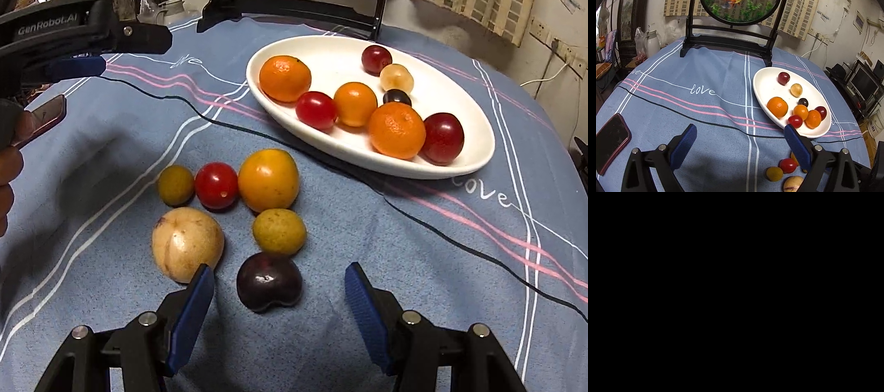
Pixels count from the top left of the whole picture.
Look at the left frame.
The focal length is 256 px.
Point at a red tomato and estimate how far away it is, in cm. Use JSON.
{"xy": [216, 186], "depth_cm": 14.4}
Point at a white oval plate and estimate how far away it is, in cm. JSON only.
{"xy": [442, 171], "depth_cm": 13.7}
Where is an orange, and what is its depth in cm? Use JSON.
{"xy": [268, 180], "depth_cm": 13.6}
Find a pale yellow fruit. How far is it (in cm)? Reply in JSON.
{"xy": [188, 243], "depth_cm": 11.6}
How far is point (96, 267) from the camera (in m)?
0.126
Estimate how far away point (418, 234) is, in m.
0.143
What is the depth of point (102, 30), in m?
0.072
